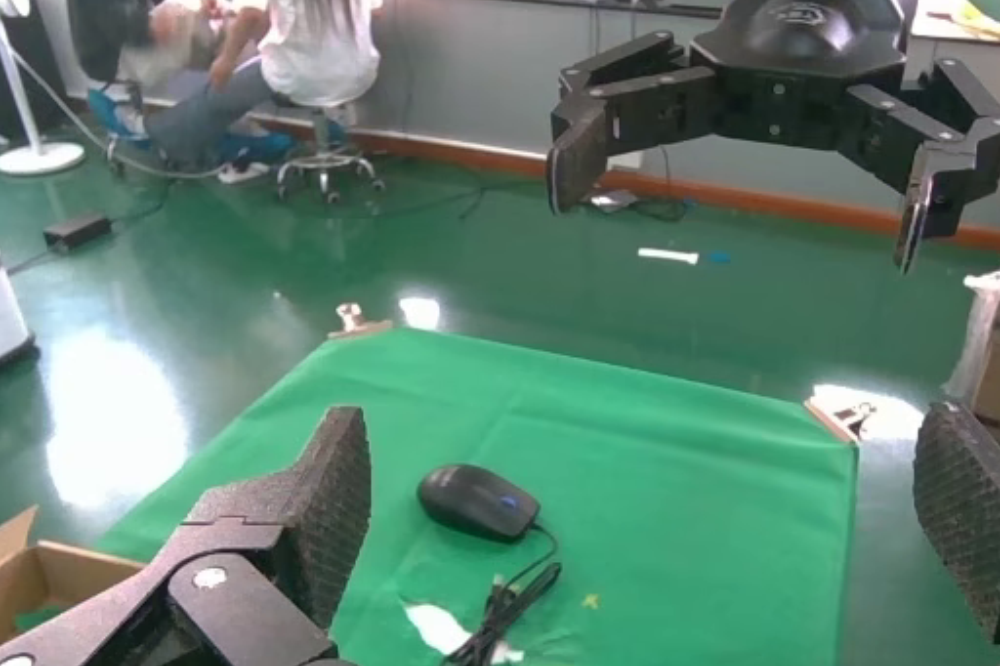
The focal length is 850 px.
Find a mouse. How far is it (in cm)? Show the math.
Pixel: (477, 500)
Endpoints: (419, 482), (536, 521)
Size in pixels = sqrt((536 - 419)^2 + (521 - 482)^2) = 123 px
Actual size: about 10.1 cm
Depth = focal length * actual size / size in pixels = 850 * 10.1 / 123 = 69.8 cm
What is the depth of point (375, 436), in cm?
79.4
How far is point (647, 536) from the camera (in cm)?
70.1
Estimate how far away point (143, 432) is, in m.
2.014
